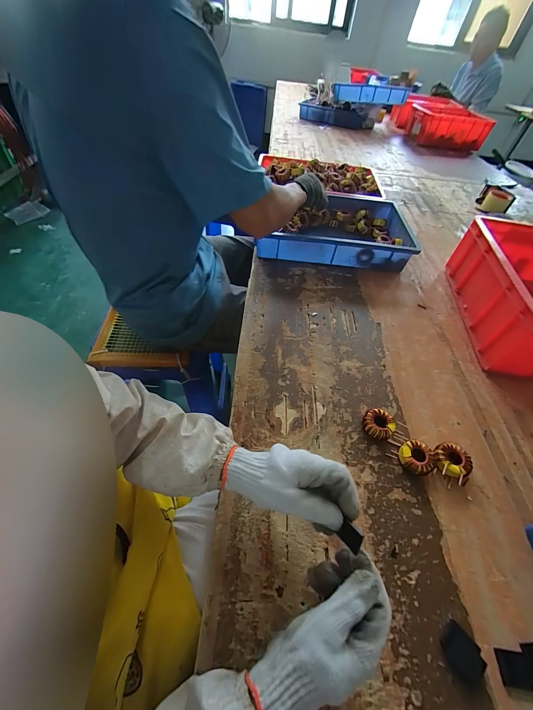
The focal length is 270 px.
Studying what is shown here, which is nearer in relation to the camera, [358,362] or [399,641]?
[399,641]

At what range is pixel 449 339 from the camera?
0.605 meters

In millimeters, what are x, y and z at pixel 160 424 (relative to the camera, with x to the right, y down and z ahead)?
(-133, 87, 340)

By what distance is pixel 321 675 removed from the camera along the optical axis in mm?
222

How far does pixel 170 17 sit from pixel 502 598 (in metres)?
0.852

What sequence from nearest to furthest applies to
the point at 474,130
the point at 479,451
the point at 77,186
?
the point at 479,451 → the point at 77,186 → the point at 474,130

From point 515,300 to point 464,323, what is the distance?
126 millimetres

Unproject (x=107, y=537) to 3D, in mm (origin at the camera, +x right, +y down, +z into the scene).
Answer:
(-192, 221, 327)

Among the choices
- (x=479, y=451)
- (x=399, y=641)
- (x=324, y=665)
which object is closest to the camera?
(x=324, y=665)

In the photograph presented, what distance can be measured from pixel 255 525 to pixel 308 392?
0.736ft

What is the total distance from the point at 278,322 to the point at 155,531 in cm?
41.9

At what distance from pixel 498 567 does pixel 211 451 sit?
1.309 feet

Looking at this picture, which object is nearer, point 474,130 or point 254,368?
point 254,368

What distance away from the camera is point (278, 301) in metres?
0.640

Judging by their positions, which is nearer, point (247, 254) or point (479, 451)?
point (479, 451)

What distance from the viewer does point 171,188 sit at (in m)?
0.486

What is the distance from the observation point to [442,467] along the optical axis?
0.410m

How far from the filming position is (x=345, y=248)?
695 mm

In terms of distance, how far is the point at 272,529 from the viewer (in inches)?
13.89

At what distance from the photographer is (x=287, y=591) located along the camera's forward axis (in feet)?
1.032

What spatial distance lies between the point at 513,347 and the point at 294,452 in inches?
19.03

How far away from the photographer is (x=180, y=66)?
0.395 meters

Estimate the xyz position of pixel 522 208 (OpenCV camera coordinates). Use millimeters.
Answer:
(1073, -614, 1130)
